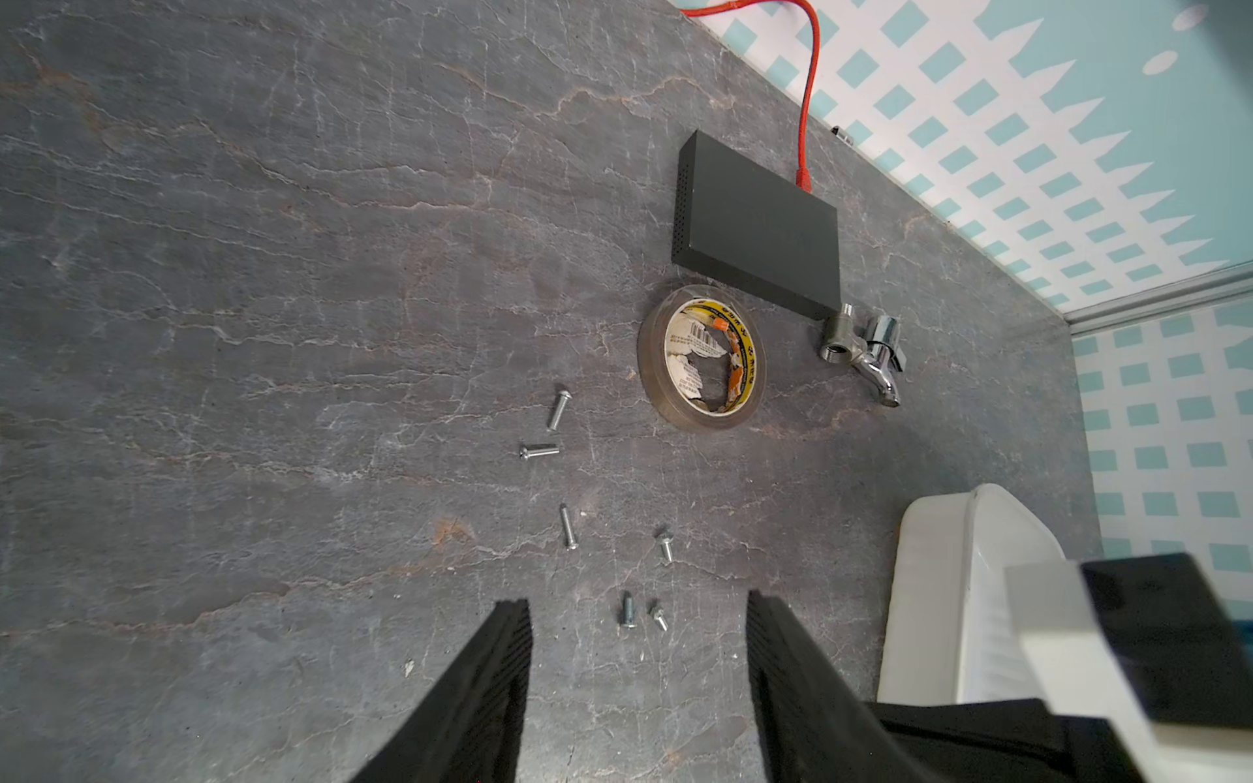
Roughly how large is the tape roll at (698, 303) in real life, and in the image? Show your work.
Real span ≈ 9.5 cm
Opposite edges: (679, 289), (721, 430)
Span in pixels = √((721 - 679)² + (430 - 289)²) = 147 px
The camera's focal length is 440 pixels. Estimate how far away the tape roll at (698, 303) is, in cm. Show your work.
Depth = focal length × real span / span in pixels = 440 × 9.5 / 147 = 28.4 cm
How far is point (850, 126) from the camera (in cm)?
51.9
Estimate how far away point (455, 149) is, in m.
0.273
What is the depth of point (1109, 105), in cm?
44.5
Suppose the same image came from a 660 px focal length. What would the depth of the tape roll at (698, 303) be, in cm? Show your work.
Depth = focal length × real span / span in pixels = 660 × 9.5 / 147 = 42.7 cm
